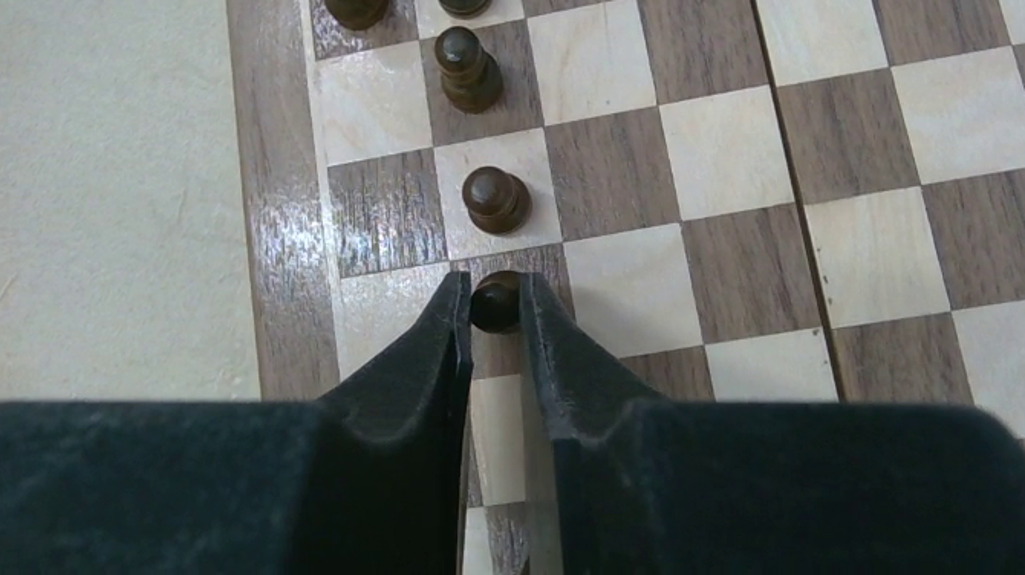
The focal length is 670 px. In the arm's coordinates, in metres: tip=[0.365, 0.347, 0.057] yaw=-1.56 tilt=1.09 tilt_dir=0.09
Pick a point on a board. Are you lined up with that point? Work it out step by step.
Board: at (808, 31)
Where the gripper would land if lowered vertically: (502, 289)
Offset right in the picture: about 0.078 m
Offset up in the picture: about 0.065 m
Picture right, in the arm's axes = (cos(yaw), sin(yaw)) = (cos(-1.56), sin(-1.56)) = (0.011, -1.000)
Picture up, in the arm's axes = (-sin(yaw), cos(yaw)) = (1.000, 0.011)
Move = offset right * picture right + offset up * picture up = 0.078 * (0.011, -1.000) + 0.065 * (1.000, 0.011) = (0.066, -0.077) m
New position = tip + move = (0.365, 0.347) + (0.066, -0.077) = (0.431, 0.270) m
Length of the move = sqrt(0.066^2 + (-0.077)^2) = 0.101 m
Lined up (within 0.02 m)? 0.101 >= 0.02, so no
